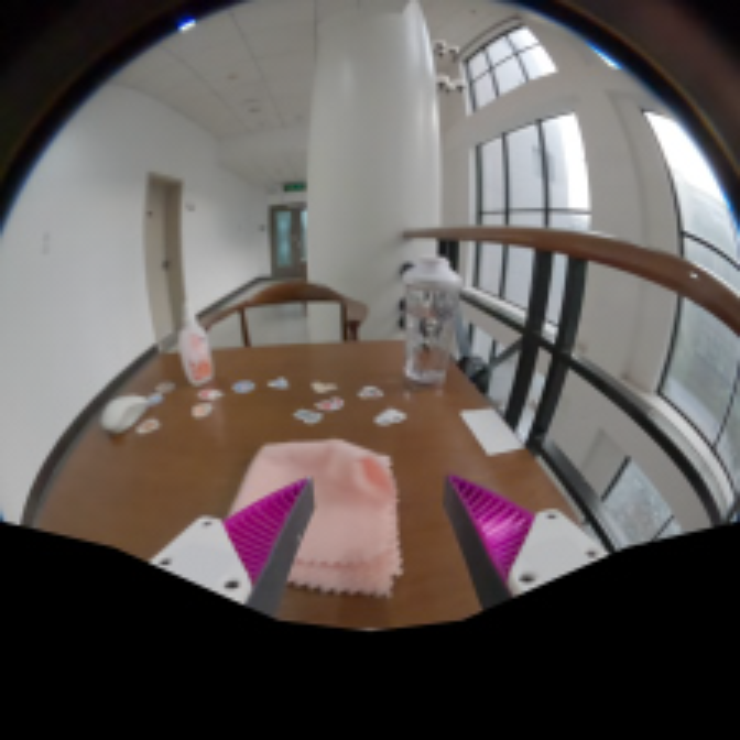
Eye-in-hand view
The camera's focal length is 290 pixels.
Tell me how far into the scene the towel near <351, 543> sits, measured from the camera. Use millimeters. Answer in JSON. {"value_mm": 201}
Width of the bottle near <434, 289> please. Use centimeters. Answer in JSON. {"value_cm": 6.5}
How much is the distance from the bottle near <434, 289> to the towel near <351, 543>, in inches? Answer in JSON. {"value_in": 13.2}
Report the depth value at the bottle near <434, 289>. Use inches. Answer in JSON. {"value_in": 15.5}
